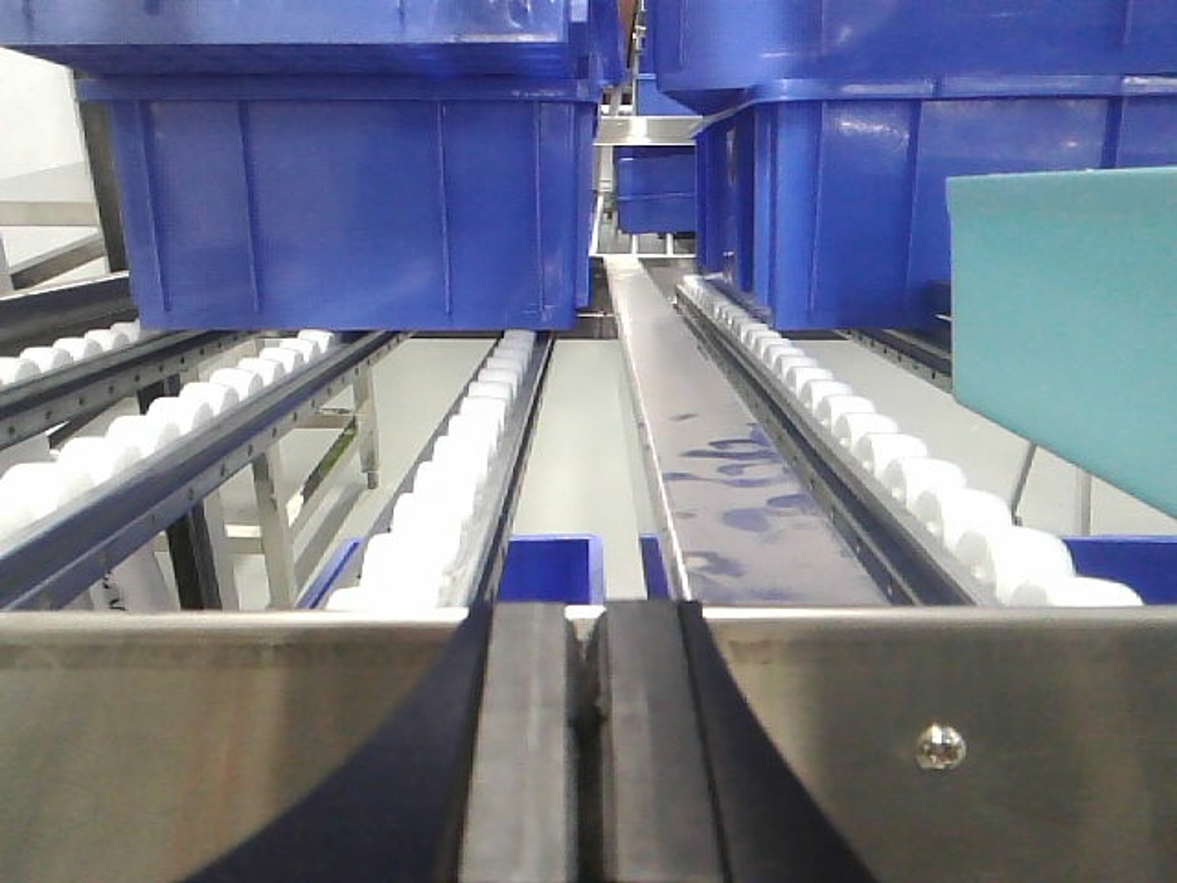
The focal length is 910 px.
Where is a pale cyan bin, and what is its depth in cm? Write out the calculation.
Location: (1063, 256)
Edges: (1062, 173), (1062, 455)
Apparent size = 455 - 173 = 282 px
Actual size: about 10.5 cm
Depth = focal length * actual size / apparent size = 910 * 10.5 / 282 = 33.9 cm
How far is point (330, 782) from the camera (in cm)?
7.3
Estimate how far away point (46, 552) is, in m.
0.282
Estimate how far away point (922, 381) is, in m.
0.536
